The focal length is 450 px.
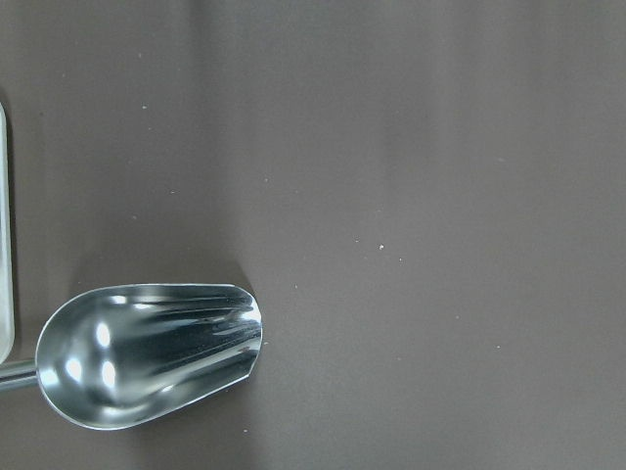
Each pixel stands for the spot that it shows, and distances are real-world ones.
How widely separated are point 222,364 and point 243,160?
5.92 inches

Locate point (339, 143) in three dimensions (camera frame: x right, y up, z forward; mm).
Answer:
(19, 66, 332)

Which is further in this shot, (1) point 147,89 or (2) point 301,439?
(2) point 301,439

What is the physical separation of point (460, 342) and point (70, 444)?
308mm

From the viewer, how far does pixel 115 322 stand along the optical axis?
0.32 m

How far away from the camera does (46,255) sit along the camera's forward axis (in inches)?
13.11

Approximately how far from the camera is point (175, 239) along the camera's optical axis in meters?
0.33

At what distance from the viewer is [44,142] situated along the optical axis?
32.6cm

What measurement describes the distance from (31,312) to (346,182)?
0.25 m

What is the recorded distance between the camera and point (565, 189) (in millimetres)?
339

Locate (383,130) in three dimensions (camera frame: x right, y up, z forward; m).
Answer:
(0.051, 0.075, 0.332)

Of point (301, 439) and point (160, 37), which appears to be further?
point (301, 439)

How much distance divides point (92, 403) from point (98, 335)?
0.04m

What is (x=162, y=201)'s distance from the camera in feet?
1.09

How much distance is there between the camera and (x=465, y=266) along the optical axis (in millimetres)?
342

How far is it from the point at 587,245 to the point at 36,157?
413 millimetres

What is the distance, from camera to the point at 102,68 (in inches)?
12.72

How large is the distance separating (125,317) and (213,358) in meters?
0.07

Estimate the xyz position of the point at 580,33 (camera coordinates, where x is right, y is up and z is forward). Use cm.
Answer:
(19.5, 14.6, 33.0)

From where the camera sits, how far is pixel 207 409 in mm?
344
